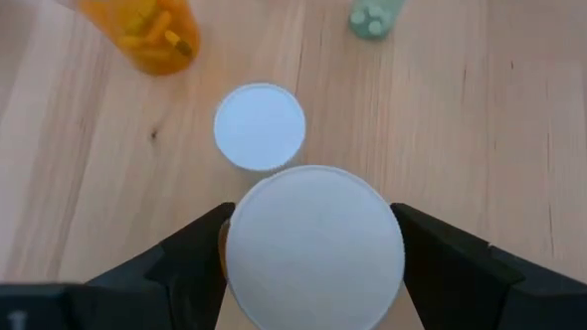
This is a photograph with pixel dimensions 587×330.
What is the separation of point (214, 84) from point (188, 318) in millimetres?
119

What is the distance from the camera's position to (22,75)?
0.162 m

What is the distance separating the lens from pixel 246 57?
0.548ft

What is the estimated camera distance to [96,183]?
0.149 m

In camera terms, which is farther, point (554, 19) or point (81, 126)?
point (554, 19)

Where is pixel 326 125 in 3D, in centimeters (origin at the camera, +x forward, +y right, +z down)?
(15.9, 1.6, -1.9)

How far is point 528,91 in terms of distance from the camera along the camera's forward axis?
0.544ft

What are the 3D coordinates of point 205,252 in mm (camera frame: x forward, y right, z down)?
(81, -22, 22)

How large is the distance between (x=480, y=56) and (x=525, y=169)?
62 mm

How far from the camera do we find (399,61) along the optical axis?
0.168 meters

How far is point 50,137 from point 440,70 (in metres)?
0.199

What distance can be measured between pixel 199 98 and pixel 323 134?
2.55 inches

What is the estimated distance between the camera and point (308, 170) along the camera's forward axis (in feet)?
0.276

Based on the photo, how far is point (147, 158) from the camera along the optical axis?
0.153 meters

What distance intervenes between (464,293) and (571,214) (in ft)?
0.398

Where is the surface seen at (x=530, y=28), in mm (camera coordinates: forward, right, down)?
(175, 126, -73)

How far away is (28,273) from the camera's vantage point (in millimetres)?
138

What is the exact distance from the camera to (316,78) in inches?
6.50

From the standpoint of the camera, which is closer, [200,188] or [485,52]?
[200,188]

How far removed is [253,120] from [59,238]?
11.6 cm
